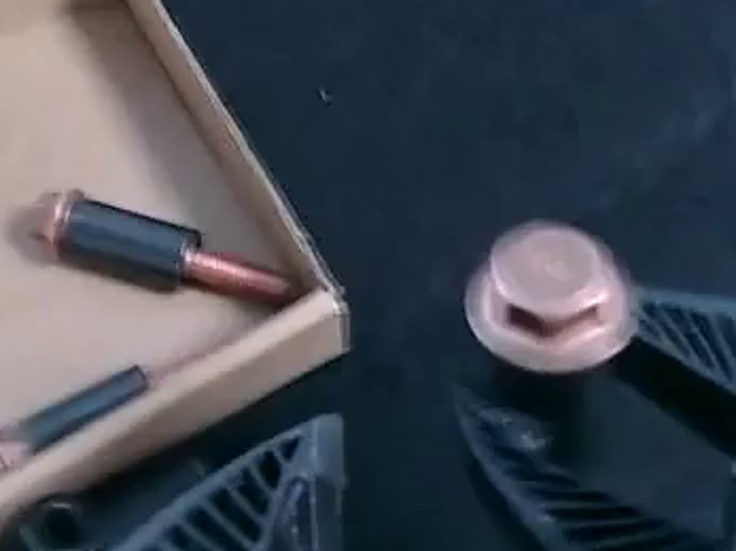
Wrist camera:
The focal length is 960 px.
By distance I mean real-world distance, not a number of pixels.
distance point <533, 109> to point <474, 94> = 0.8 inches
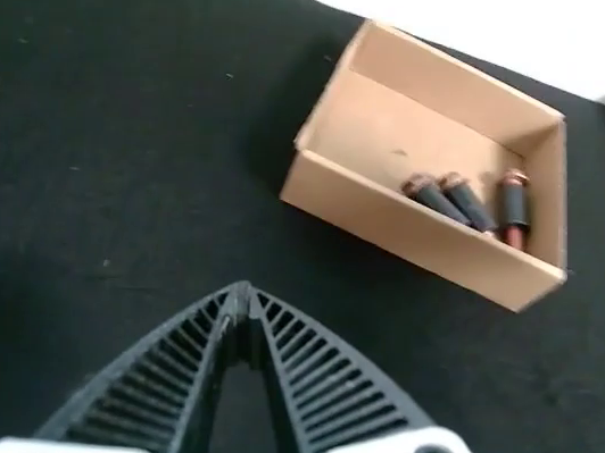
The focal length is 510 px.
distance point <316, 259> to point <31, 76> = 8.7 inches
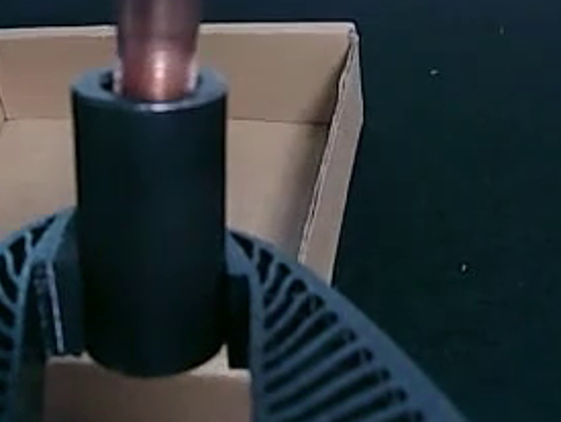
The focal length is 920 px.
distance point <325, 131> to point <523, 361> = 5.0 inches
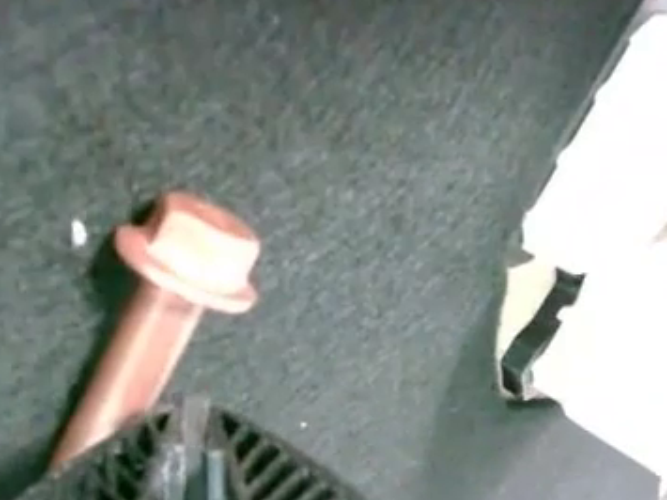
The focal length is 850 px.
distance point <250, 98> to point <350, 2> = 1.0 inches
